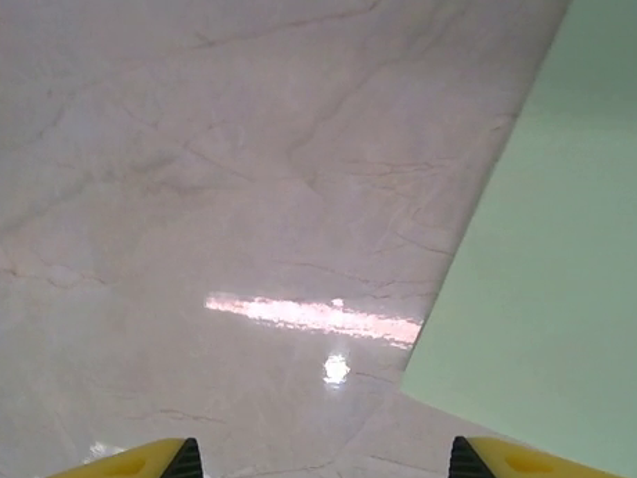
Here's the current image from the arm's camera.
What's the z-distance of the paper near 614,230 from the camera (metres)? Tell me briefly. Relative to the camera, the paper near 614,230 sits at a depth of 0.175 metres.
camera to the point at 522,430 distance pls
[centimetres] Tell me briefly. The point at 522,430 sits 20.3 centimetres from the camera.
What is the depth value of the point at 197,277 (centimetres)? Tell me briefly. From the lens, the point at 197,277 is about 22.7 centimetres away.
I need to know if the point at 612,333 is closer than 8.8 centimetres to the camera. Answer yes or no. no
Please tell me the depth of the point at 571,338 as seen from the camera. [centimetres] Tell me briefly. Measured from the camera, the point at 571,338 is 18.9 centimetres away.
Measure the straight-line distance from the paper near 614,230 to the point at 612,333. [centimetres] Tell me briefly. Straight-line distance, the paper near 614,230 to the point at 612,333: 3.6 centimetres.
